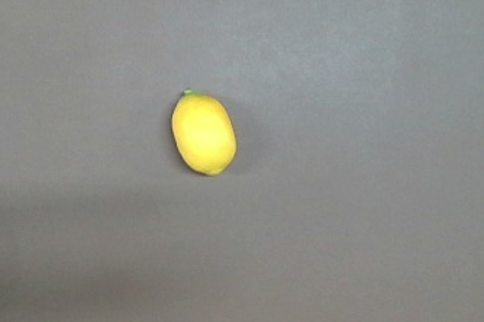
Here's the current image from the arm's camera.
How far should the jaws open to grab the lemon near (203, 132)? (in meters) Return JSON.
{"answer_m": 0.062}
